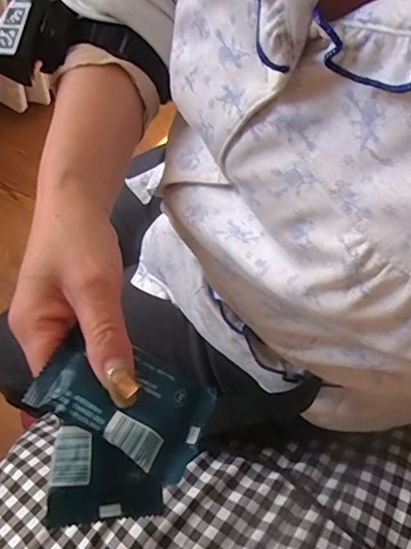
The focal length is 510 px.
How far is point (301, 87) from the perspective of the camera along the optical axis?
0.205m

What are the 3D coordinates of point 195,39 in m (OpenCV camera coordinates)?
(-0.005, -0.120, 0.252)

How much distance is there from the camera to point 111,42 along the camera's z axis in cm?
31.5

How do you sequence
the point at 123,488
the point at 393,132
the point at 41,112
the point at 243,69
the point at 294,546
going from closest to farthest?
the point at 393,132, the point at 243,69, the point at 123,488, the point at 294,546, the point at 41,112

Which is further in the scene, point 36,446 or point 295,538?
point 36,446

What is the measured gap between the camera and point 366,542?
43.6 centimetres

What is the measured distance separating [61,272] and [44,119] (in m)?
1.430

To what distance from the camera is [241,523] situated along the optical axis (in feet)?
1.442

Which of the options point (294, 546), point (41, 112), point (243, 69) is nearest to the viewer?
point (243, 69)

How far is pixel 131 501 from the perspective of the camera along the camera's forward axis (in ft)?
0.825

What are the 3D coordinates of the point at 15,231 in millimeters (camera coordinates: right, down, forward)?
(-485, -111, 1265)

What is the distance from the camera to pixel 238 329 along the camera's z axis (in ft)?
1.293

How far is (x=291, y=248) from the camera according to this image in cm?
23.7

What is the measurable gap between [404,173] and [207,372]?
300 millimetres

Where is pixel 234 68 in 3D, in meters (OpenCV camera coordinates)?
(0.013, -0.094, 0.227)

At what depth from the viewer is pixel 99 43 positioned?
31.3cm

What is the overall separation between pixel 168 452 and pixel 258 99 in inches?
6.46

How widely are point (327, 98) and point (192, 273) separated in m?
0.232

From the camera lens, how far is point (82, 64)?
307mm

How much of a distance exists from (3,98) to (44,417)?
1.169m

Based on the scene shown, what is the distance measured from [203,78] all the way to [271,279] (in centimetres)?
10.4

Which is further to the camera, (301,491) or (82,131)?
(301,491)

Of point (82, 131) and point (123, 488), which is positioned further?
point (82, 131)
